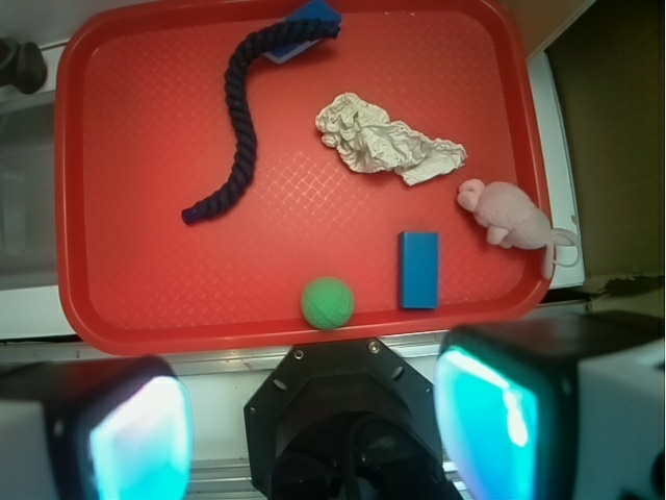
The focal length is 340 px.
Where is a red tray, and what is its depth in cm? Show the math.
Pixel: (135, 281)
Endpoints: (55, 182), (541, 158)
Apparent span = √((541 - 55)² + (182 - 158)²) = 487 px
True span ≈ 40.3 cm
Distance from the camera = focal length · true span / apparent span = 340 · 40.3 / 487 = 28.1 cm
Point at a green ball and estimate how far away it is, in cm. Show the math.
Pixel: (328, 301)
Endpoints: (301, 303), (354, 303)
Apparent span = 354 - 301 = 53 px
True span ≈ 3.9 cm
Distance from the camera = focal length · true span / apparent span = 340 · 3.9 / 53 = 25.0 cm
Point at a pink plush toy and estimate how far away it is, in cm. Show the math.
Pixel: (510, 216)
Endpoints: (463, 183), (556, 257)
Apparent span = √((556 - 463)² + (257 - 183)²) = 119 px
True span ≈ 9.2 cm
Distance from the camera = focal length · true span / apparent span = 340 · 9.2 / 119 = 26.3 cm
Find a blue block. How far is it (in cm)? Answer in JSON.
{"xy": [418, 271], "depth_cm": 26.9}
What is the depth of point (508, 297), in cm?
27.8
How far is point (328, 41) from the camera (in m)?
0.294
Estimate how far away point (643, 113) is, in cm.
21.9
